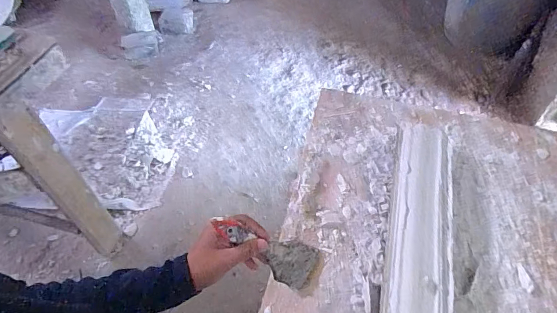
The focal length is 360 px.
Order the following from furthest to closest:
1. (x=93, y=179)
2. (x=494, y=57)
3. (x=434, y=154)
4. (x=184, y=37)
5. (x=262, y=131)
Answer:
(x=184, y=37), (x=494, y=57), (x=262, y=131), (x=93, y=179), (x=434, y=154)

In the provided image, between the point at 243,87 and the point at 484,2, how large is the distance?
4.680 feet

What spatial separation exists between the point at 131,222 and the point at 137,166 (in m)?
0.262

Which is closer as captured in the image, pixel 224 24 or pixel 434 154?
pixel 434 154

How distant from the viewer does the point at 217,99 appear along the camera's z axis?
78.46 inches

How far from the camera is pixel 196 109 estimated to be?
193.2 centimetres

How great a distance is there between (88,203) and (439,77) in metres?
2.028

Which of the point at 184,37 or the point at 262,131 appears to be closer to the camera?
the point at 262,131

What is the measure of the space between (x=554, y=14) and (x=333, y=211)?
6.436 ft

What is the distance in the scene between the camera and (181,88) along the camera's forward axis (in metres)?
2.013

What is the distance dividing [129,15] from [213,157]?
1.210 meters

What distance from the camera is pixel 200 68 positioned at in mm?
2112

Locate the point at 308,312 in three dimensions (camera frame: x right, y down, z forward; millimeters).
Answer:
(46, 234, 543)

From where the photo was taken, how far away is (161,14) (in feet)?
7.978

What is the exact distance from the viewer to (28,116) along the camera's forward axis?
0.904 m

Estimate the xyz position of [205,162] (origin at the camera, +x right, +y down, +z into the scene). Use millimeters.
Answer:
(-342, 26, 1698)

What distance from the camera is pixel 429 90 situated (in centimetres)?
198.4

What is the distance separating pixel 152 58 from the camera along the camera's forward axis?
2235mm

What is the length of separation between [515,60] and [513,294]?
1917 millimetres

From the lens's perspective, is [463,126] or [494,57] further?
[494,57]

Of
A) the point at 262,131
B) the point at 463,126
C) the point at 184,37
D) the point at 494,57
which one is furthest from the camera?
the point at 184,37

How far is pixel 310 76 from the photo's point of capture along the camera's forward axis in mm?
2091

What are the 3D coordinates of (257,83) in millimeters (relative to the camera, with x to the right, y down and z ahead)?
(-121, -419, 2067)
